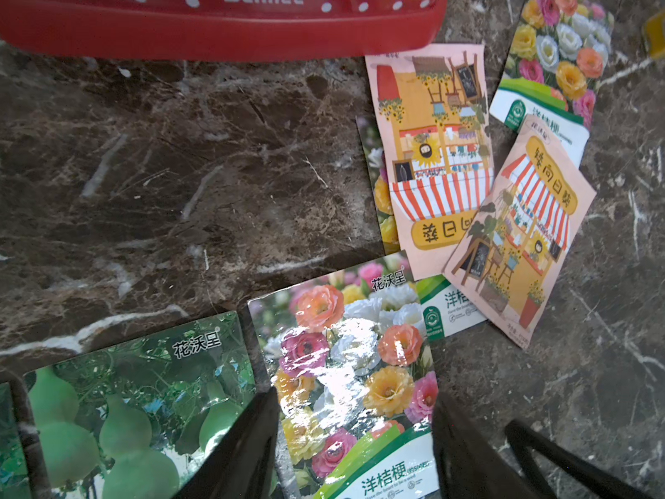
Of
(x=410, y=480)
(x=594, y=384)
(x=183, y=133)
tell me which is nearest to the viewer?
(x=183, y=133)

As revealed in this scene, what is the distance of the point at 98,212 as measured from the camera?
0.177 m

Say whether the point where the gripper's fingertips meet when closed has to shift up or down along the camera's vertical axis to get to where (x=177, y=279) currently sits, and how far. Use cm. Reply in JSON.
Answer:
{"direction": "up", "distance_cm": 3.3}

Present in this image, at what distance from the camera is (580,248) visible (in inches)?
10.29

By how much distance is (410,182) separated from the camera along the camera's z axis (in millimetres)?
216

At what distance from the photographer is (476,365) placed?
0.230 meters

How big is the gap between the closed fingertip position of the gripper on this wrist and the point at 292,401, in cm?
11.7

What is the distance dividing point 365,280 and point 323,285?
0.099ft

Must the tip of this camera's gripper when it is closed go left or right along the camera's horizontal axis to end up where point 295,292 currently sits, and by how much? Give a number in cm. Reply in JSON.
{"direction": "left", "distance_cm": 3.1}

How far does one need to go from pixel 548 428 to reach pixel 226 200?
331 mm

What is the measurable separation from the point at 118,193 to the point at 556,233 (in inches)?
13.87

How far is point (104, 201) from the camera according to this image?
0.178 metres

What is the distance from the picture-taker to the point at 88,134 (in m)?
0.178

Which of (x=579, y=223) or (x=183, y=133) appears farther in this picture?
(x=579, y=223)

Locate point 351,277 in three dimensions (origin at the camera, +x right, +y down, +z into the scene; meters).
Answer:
(0.014, 0.018, 0.197)

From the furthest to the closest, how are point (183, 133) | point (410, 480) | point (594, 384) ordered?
point (594, 384) > point (410, 480) > point (183, 133)

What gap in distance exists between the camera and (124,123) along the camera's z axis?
0.182 metres

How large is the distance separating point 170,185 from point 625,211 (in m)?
0.428

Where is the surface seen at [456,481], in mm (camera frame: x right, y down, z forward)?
(34, 60, 75)

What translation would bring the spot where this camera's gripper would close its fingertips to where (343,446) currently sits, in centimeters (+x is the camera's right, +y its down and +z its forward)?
(0.1, 8.3, 10.8)

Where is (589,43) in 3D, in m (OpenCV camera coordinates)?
(0.269, -0.202, 0.273)

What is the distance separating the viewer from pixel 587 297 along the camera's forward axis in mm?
260

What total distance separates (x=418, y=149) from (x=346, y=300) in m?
0.124

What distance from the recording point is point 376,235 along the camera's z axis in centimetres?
21.7

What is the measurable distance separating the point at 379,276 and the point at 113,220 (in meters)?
0.172

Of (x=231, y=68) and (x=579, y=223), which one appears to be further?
(x=579, y=223)
